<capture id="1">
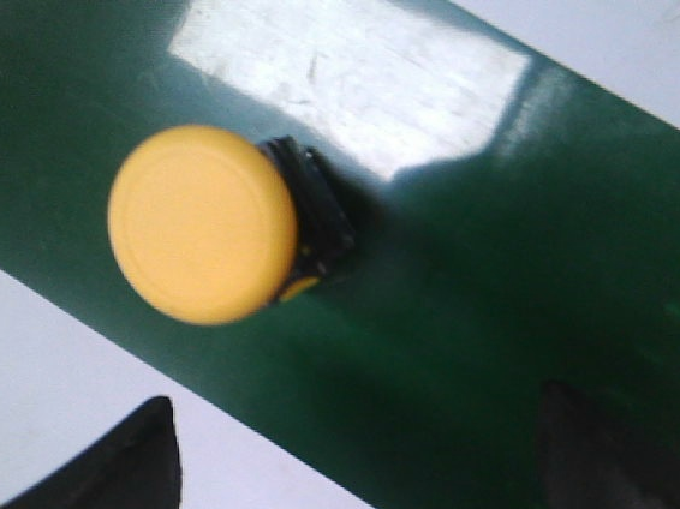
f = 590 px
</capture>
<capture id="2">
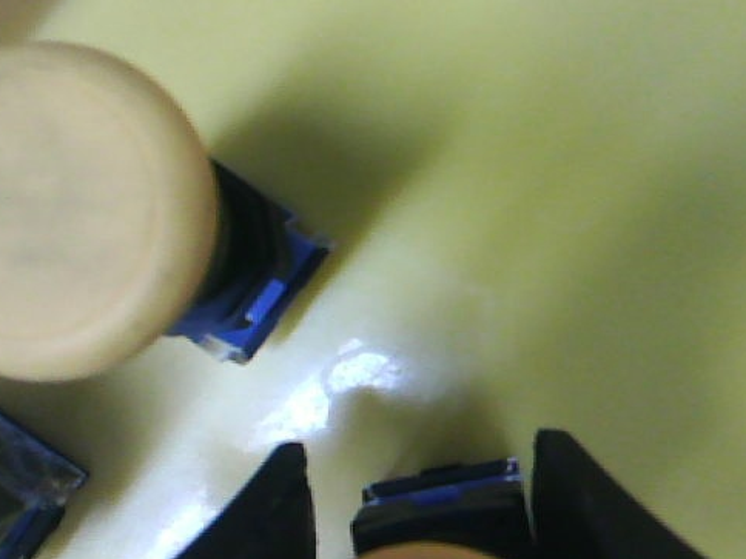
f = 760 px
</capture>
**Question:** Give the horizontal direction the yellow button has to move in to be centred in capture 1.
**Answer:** right

